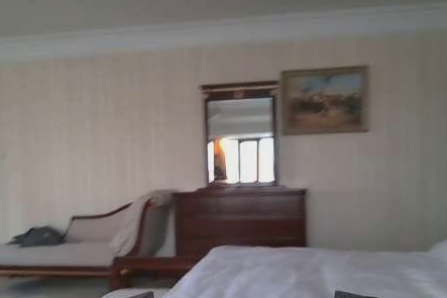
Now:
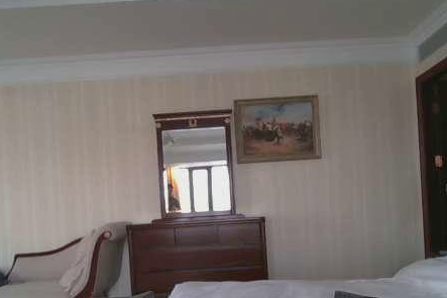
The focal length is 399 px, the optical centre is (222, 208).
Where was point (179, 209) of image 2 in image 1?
[224, 179]
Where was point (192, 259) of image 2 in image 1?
[233, 227]
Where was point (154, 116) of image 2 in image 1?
[202, 87]
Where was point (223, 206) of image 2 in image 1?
[269, 177]
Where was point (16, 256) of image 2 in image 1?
[72, 218]
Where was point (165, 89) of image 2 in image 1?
[213, 60]
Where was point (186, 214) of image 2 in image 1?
[230, 184]
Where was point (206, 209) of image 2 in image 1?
[253, 180]
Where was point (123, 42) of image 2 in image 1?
[173, 13]
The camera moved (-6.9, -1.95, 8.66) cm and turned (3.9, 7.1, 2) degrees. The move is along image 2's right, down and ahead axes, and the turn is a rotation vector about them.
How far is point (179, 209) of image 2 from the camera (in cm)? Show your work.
Match in image 1: (224, 179)
Lens distortion: small
Without the rotation = (224, 179) rotated by (-3.9, -7.1, -2) degrees = (174, 207)
Shift in x = 174 - 179 = -5 px, too small to triangulate
Depth by eye ≈ 375.4 cm
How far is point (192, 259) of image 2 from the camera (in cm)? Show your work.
Match in image 1: (233, 227)
Lens distortion: small
Without the rotation = (233, 227) rotated by (-3.9, -7.1, -2) degrees = (184, 255)
Shift in x = 184 - 192 = -8 px, too small to triangulate
Depth by eye ≈ 331.2 cm
